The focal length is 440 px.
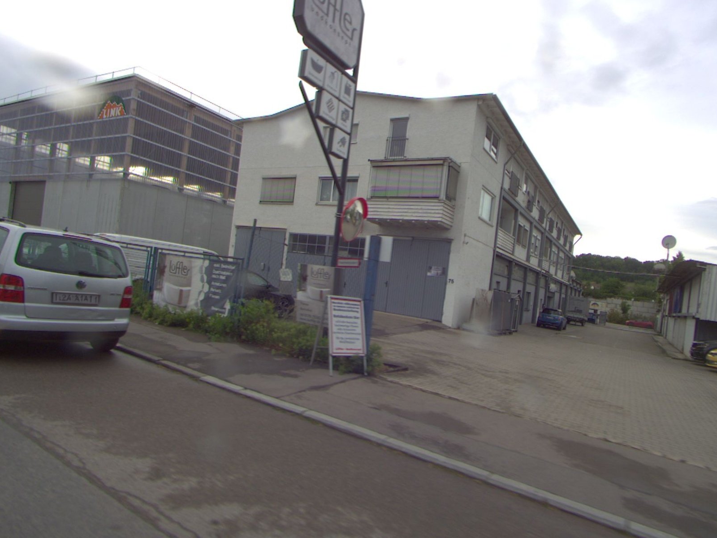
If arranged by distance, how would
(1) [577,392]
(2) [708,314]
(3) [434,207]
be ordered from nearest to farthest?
(1) [577,392] → (3) [434,207] → (2) [708,314]

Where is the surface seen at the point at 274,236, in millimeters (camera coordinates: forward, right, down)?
(24387, -4496, -1690)

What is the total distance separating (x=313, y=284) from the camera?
25.4 ft

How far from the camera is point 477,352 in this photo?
12605 millimetres

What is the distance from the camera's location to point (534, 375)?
9.58 metres

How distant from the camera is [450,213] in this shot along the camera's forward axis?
727 inches

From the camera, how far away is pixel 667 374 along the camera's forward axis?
13.3 m

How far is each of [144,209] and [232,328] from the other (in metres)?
26.8

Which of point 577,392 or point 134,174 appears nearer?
point 577,392

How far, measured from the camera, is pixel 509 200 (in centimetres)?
2439

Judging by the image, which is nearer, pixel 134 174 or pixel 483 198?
pixel 483 198

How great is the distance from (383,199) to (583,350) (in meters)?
10.5

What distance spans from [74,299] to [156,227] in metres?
29.0

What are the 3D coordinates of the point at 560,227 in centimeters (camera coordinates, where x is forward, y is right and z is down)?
(4030, 1884, -370)

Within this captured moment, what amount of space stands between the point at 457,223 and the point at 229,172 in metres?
24.5

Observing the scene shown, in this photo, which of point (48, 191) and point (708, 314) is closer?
point (708, 314)

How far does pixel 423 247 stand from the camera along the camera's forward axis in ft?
64.0

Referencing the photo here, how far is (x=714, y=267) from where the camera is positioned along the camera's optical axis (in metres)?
20.6

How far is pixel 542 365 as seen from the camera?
11663mm

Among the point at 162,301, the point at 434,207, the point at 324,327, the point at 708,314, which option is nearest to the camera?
the point at 324,327

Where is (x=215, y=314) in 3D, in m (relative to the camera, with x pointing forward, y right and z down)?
(8.90, -2.82, 0.86)

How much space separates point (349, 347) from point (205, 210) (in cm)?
3192

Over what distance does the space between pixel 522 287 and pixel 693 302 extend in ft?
31.9
